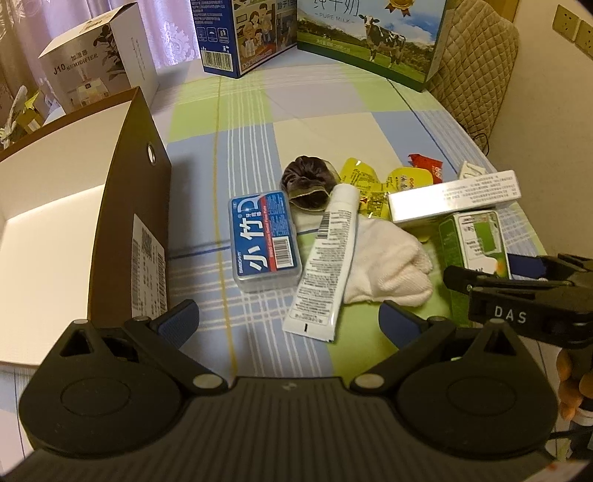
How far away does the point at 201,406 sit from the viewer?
0.165 ft

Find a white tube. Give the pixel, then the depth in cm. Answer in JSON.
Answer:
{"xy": [326, 259], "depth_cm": 23.1}

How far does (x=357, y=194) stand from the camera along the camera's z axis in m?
0.25

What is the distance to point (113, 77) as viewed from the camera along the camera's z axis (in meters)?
0.28

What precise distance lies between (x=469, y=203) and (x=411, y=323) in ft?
0.50

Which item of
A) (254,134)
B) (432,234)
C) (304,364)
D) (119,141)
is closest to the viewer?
(119,141)

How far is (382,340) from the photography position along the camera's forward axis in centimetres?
21.0

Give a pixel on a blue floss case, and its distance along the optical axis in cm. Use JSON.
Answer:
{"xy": [265, 237], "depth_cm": 22.7}

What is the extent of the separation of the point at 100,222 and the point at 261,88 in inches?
13.99

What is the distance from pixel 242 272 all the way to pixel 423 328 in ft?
0.50

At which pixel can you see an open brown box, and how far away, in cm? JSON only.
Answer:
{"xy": [55, 222], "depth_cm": 26.9}

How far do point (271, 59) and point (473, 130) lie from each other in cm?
65.4

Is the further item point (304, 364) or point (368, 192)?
point (368, 192)

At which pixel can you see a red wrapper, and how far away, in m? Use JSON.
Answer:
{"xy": [426, 165], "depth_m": 0.278}

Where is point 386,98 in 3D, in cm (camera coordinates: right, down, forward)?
(15.5, -22.0, 38.6)

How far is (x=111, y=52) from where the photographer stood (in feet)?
0.82

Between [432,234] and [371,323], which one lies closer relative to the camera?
[371,323]

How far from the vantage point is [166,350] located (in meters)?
0.07

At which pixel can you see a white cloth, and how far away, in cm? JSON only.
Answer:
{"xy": [389, 267], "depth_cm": 18.8}

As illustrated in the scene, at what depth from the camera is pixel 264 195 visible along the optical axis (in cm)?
24.7

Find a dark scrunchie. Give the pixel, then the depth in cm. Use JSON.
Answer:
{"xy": [309, 181], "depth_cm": 24.4}

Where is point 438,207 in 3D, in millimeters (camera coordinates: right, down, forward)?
(124, -23, 205)

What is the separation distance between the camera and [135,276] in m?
0.17
